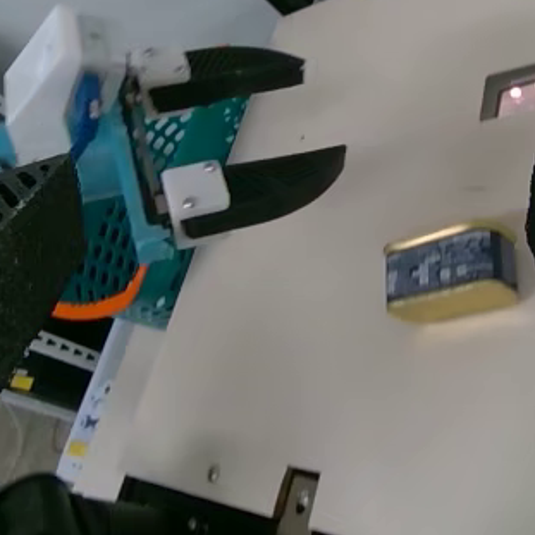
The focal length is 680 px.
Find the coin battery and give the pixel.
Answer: I'd need a view that shows the coin battery, and this one doesn't.
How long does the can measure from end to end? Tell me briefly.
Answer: Probably 97 mm.
